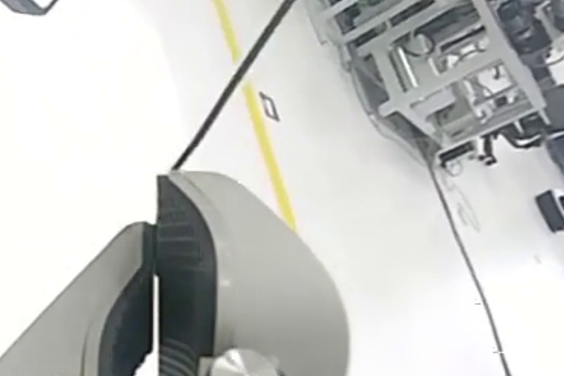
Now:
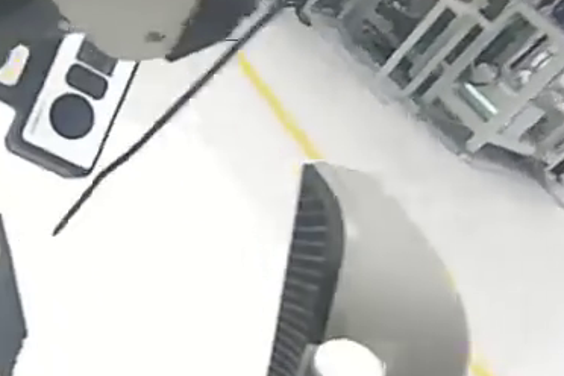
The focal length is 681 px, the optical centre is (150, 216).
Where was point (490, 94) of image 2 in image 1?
[417, 67]
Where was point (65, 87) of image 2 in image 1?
out of view
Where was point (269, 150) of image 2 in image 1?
[199, 52]
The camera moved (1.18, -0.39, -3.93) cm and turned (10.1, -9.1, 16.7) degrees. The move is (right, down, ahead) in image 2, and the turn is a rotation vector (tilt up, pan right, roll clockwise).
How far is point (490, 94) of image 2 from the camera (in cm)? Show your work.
In image 1: (417, 67)
Lens distortion: small
Corrected for the turn = (417, 67) rotated by (-10.1, 9.1, -16.7) degrees = (498, 93)
Parallax in x = 498 - 490 = 8 px, too small to triangulate
Depth by eye ≈ 398.3 cm
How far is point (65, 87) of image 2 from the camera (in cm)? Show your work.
In image 1: out of view, so can't triangulate
Depth by eye ≈ 26.5 cm
